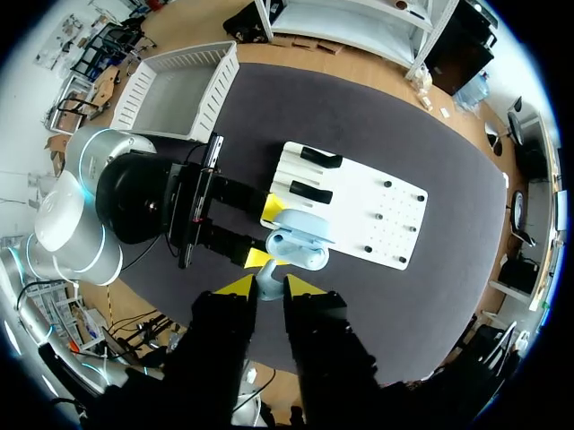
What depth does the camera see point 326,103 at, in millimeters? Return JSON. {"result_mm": 322}
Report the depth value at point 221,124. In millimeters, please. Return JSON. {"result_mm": 356}
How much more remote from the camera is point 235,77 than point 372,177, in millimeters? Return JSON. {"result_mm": 49}
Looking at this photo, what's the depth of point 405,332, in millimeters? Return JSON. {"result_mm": 290}
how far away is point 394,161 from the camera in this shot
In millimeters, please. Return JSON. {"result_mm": 302}
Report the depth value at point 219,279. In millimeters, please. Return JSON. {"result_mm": 359}
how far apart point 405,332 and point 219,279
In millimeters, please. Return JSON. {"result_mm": 446}
